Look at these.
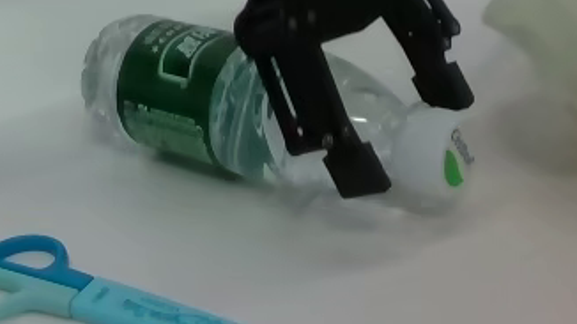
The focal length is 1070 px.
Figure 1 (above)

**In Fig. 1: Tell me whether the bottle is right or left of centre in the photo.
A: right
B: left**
B

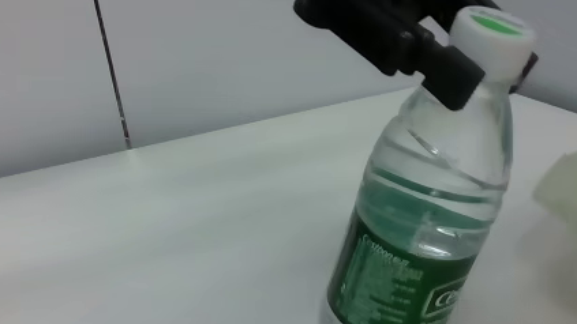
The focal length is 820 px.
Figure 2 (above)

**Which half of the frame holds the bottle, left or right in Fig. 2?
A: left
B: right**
B

